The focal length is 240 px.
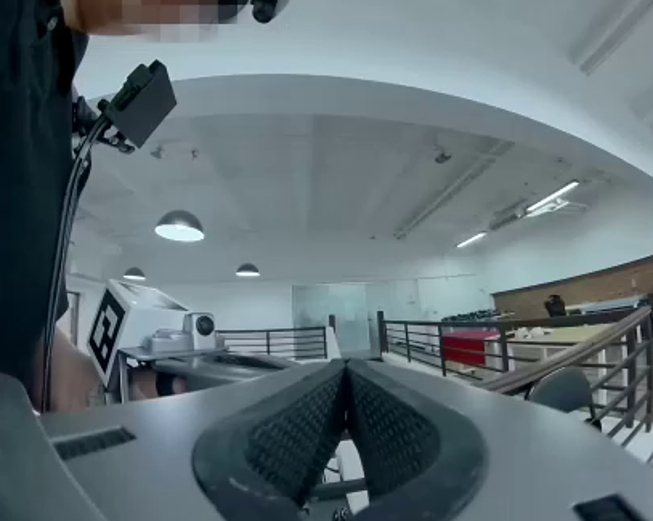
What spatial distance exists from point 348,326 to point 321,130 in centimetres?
519.7

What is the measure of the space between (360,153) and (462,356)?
11.063ft

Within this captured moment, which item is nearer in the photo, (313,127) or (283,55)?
(283,55)

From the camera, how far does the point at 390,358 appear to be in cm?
557.4

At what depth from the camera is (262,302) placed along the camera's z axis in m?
6.341

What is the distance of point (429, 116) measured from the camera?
987 mm

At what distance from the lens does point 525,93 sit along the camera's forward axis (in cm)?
94.9

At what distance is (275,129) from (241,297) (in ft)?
15.202

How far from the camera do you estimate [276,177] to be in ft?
12.551

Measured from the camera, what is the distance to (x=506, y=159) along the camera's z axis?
312.8cm

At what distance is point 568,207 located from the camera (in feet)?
11.752

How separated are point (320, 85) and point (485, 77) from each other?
0.906 m

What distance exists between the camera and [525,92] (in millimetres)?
956

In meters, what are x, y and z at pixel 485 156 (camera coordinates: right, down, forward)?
(2.398, -1.567, 3.006)

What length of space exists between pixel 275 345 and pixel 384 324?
2924 mm

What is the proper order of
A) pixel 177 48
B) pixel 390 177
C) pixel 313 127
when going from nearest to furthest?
pixel 177 48 → pixel 313 127 → pixel 390 177

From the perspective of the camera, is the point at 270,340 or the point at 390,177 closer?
the point at 390,177

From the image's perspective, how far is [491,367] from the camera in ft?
8.123

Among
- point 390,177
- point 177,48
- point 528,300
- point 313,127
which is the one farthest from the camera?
point 528,300

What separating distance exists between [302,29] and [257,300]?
20.160 ft

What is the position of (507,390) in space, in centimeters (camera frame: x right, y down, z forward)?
(57.8, 43.8, 61.7)

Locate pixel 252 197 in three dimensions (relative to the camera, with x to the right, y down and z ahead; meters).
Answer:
(-1.410, -1.169, 4.407)
